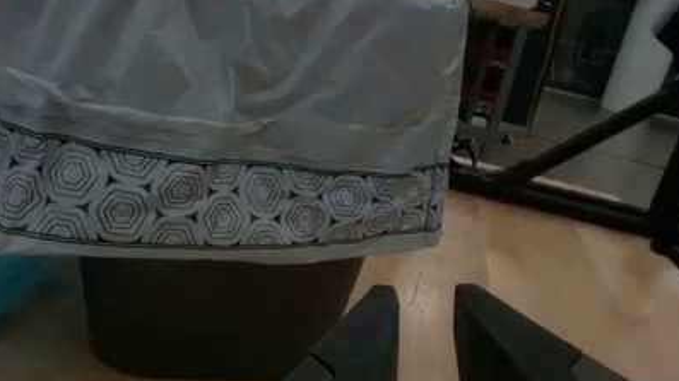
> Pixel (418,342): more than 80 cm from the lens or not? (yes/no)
no
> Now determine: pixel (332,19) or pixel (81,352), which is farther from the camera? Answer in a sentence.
Pixel (81,352) is further.
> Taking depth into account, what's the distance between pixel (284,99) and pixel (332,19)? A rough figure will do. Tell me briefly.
Looks like 4 cm.
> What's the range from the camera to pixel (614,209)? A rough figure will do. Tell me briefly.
Approximately 77 cm.
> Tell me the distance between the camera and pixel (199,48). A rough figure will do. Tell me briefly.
Looks like 23 cm.
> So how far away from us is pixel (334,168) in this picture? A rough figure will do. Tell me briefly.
26 cm from the camera.
